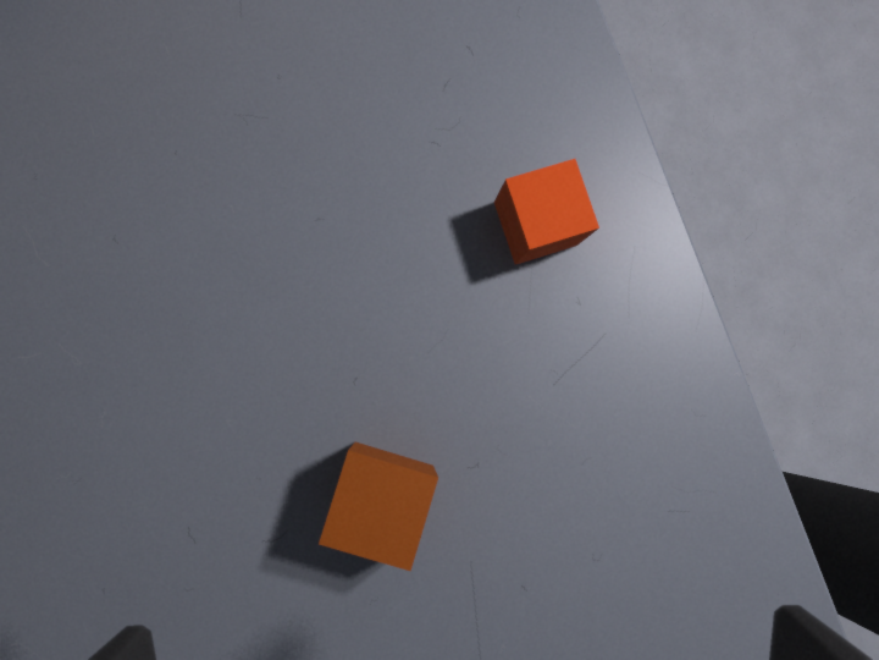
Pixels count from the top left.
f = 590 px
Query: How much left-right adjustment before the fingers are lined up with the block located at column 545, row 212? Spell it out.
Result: thirty-three millimetres right
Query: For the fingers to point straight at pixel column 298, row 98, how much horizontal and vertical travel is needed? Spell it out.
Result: sixty-one millimetres left, then one hundred nine millimetres up
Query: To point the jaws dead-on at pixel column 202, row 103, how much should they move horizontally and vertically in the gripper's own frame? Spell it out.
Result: ninety-eight millimetres left, then one hundred six millimetres up
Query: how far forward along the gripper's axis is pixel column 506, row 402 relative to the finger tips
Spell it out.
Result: one hundred thirty-six millimetres
